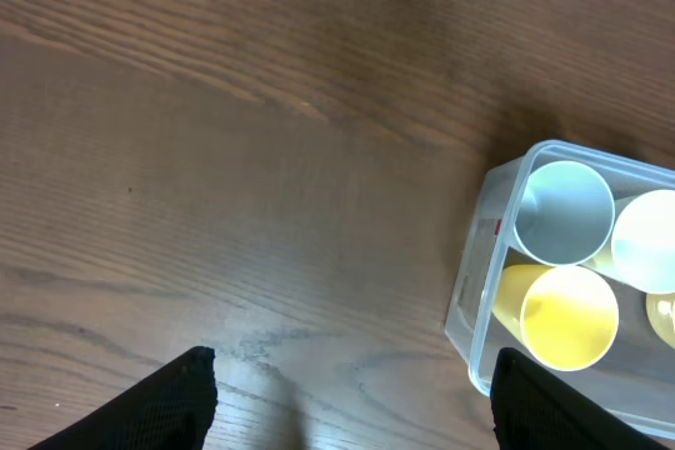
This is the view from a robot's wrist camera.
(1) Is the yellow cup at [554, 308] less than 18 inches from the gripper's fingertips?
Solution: yes
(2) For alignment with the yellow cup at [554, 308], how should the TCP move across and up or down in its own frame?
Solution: 6.5 inches right, 5.1 inches down
